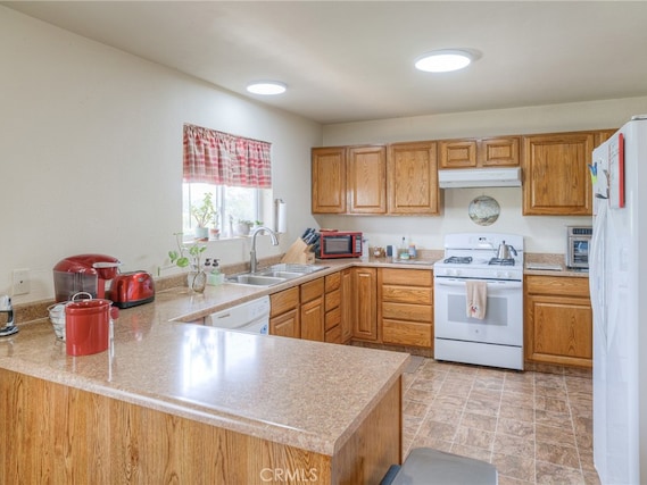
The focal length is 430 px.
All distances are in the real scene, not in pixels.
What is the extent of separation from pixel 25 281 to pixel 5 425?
0.69 m

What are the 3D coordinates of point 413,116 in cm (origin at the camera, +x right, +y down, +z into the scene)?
(94, -132, 451)

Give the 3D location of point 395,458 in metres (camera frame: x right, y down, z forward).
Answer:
(0.25, 0.74, 1.48)

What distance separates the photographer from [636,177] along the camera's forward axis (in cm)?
165

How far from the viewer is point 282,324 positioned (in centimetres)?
304

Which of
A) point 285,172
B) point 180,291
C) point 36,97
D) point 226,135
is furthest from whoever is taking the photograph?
point 285,172

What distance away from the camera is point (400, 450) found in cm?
153

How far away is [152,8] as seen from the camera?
200 centimetres

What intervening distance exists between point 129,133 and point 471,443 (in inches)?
109

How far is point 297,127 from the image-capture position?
4.42 m

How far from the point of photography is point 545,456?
7.97 feet

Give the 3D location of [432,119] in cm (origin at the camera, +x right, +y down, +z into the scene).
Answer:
(113, -128, 446)

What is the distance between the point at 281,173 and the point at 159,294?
190 centimetres

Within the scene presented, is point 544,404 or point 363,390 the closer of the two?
point 363,390

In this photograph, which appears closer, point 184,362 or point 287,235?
point 184,362

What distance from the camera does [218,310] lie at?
7.78 ft

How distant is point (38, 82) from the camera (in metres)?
2.09

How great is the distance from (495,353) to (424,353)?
672mm

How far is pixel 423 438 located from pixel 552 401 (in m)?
1.19

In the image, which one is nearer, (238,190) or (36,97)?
(36,97)

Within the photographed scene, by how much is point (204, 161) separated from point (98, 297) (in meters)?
1.38

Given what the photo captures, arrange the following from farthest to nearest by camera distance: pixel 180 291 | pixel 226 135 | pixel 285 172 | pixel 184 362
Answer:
pixel 285 172, pixel 226 135, pixel 180 291, pixel 184 362

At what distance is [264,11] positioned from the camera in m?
2.06
